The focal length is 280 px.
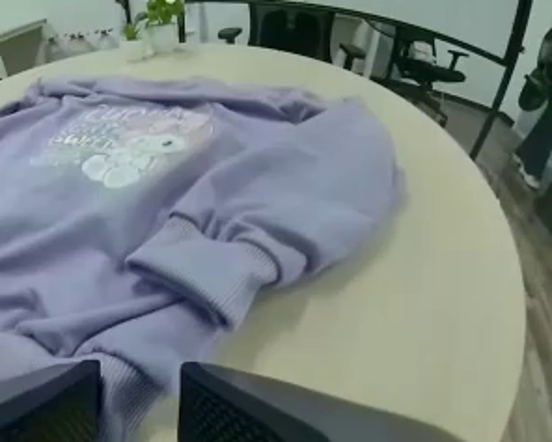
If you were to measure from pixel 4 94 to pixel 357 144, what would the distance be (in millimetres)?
646

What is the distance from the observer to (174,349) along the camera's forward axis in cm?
11.3

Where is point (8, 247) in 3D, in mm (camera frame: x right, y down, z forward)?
(-152, 16, 113)

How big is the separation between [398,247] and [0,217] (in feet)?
0.959

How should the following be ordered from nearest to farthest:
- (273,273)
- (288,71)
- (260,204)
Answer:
(273,273)
(260,204)
(288,71)

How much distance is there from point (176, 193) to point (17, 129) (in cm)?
25.5

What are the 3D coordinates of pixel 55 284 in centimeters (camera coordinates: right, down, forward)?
(-11.3, 3.5, 11.5)

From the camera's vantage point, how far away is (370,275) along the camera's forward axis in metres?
0.211

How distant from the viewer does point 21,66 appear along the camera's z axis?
7.584 ft

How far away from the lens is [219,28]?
2.529 meters

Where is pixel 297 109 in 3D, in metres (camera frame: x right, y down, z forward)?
(0.032, -0.136, 0.356)

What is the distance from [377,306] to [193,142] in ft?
0.662

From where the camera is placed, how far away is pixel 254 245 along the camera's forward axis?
0.152m

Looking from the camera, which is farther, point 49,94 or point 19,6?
point 19,6

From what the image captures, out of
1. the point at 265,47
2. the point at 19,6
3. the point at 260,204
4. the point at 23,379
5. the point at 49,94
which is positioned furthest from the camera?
the point at 19,6

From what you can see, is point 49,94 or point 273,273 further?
point 49,94

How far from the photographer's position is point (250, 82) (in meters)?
0.465

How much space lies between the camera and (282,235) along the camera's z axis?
16.2cm

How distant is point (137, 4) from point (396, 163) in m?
3.138

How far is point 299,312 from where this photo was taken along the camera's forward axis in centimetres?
17.5

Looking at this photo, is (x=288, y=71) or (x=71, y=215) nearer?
(x=71, y=215)

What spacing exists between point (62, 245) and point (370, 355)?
191 mm

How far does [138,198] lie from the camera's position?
0.183 m
